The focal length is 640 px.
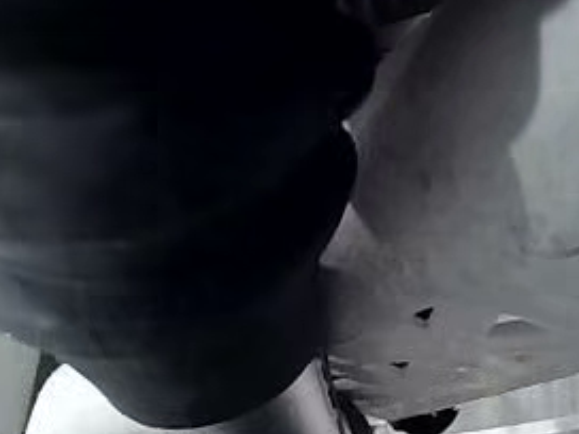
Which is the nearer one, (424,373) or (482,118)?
(482,118)

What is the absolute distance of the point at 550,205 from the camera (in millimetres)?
62

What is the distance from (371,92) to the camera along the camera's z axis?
61 millimetres

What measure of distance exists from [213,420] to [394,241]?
0.097 ft

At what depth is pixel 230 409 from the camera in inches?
2.90

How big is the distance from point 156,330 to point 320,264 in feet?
0.06

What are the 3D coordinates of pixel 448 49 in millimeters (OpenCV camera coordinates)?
(13, -13, 55)

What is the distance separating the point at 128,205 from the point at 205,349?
0.02 meters

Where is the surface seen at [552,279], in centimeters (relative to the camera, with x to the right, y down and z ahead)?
(3.1, 0.7, 7.2)

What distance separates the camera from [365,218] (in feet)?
0.24

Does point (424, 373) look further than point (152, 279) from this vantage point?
Yes

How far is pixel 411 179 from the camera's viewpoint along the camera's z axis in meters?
0.07

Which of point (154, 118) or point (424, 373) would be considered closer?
point (154, 118)

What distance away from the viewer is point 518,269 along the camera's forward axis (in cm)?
7.2

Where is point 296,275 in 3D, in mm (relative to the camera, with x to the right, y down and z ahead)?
(1, 6, 63)

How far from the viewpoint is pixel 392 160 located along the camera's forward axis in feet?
0.21

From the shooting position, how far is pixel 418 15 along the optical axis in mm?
54

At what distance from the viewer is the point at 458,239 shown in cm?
7.0

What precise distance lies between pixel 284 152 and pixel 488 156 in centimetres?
2.0
